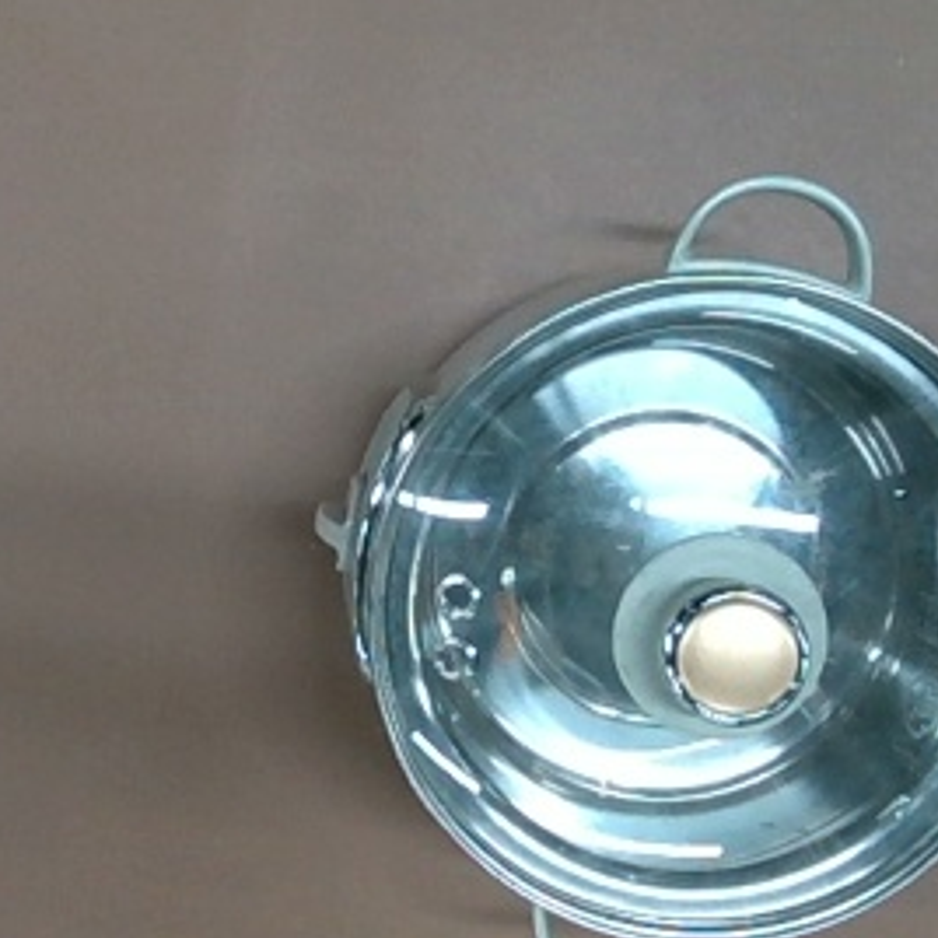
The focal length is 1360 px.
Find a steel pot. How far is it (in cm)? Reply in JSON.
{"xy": [698, 565], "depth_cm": 44.4}
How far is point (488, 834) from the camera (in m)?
0.500
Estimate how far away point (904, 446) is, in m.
0.507
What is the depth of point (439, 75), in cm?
58.4
